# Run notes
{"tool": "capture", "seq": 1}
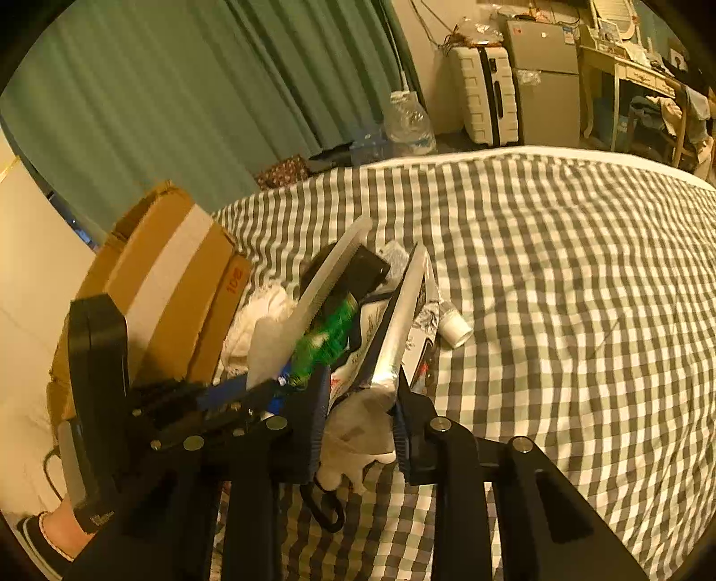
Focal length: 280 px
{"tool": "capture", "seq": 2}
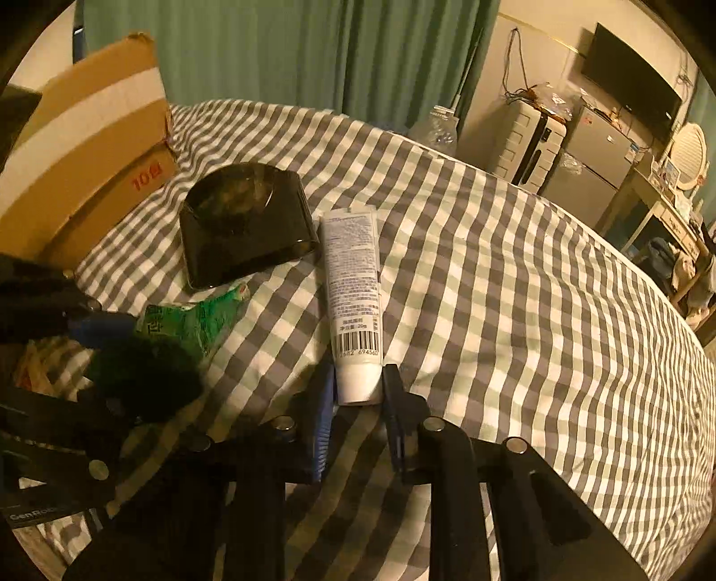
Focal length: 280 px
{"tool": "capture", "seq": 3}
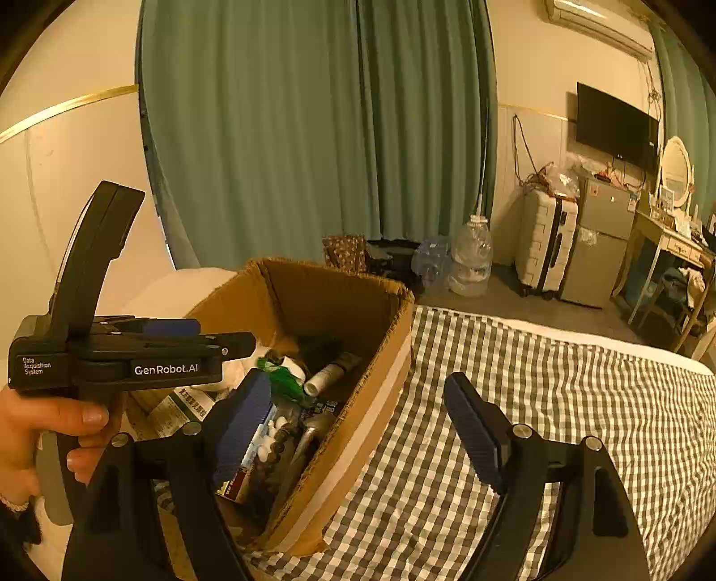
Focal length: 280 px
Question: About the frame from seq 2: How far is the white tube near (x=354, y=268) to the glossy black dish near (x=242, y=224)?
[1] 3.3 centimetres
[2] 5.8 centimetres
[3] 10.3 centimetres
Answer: 2

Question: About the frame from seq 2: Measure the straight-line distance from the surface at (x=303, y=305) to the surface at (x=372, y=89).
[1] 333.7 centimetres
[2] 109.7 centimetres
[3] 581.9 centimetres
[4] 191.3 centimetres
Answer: 4

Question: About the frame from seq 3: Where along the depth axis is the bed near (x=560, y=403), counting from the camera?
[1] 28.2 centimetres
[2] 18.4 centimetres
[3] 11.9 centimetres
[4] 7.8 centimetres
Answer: 1

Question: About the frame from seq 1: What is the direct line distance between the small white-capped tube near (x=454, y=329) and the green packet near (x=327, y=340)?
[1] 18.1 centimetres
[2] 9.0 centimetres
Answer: 2

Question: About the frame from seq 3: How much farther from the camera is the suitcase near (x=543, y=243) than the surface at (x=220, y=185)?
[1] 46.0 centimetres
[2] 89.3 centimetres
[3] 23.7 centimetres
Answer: 1

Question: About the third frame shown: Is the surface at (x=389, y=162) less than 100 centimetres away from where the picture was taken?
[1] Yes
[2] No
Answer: 2

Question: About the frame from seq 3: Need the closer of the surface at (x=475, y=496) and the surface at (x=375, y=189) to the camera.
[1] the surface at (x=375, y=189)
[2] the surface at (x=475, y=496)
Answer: 2

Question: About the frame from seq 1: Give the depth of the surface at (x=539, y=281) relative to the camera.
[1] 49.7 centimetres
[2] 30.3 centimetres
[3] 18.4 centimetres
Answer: 3

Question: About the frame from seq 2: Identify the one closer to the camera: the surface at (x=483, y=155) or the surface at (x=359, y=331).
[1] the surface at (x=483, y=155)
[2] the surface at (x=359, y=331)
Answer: 2

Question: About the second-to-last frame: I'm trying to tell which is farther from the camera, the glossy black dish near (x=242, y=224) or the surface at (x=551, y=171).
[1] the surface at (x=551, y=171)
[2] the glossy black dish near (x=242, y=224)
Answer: 1

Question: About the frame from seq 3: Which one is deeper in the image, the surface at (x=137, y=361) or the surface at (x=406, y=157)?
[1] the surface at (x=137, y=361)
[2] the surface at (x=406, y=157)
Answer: 2

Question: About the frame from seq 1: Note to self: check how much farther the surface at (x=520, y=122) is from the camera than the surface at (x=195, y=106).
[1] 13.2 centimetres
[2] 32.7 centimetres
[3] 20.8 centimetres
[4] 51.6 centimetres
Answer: 3

